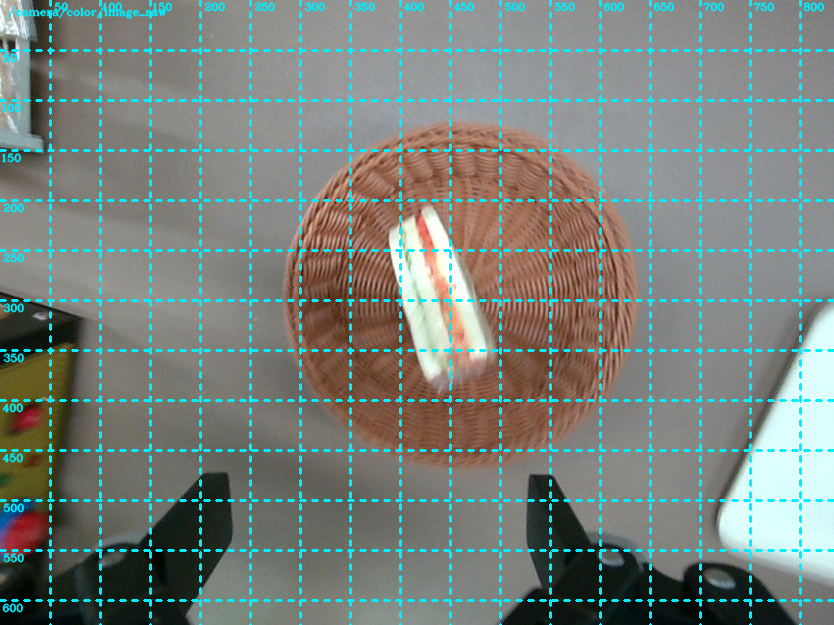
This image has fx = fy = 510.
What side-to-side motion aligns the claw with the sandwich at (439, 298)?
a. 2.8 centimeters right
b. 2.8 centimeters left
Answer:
a
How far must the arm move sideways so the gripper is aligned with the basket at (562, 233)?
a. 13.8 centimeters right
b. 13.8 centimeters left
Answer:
a
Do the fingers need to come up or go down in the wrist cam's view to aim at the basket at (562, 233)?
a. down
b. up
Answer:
b
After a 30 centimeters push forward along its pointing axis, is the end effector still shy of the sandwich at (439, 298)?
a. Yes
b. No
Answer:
b
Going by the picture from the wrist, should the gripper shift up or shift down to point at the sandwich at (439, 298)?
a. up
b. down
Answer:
a
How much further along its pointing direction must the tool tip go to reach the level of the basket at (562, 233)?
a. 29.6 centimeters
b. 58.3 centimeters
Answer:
a
